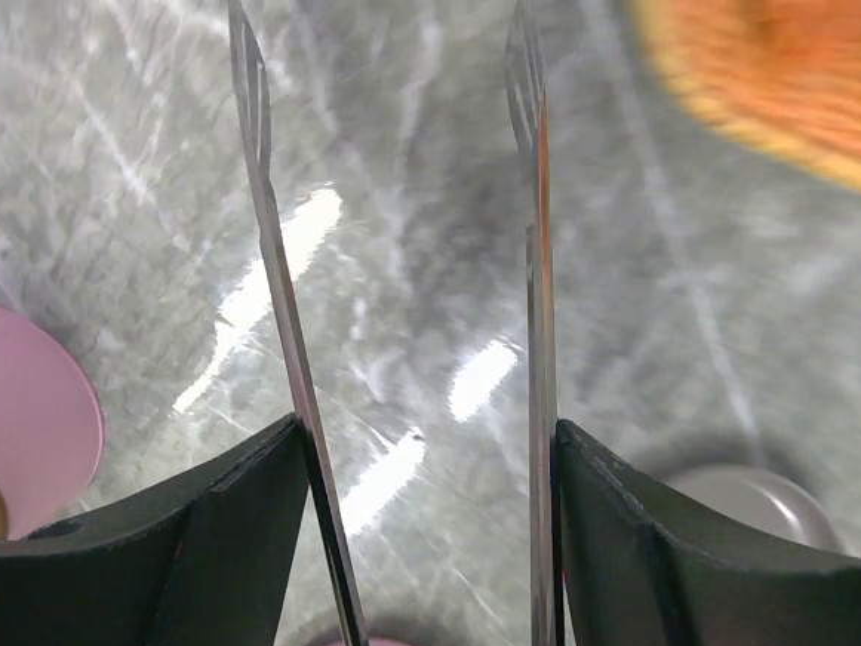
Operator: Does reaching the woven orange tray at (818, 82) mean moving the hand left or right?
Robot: right
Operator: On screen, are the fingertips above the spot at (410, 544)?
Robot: yes
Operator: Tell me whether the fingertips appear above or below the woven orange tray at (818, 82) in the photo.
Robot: below
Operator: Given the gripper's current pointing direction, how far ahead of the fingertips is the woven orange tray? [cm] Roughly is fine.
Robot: 13
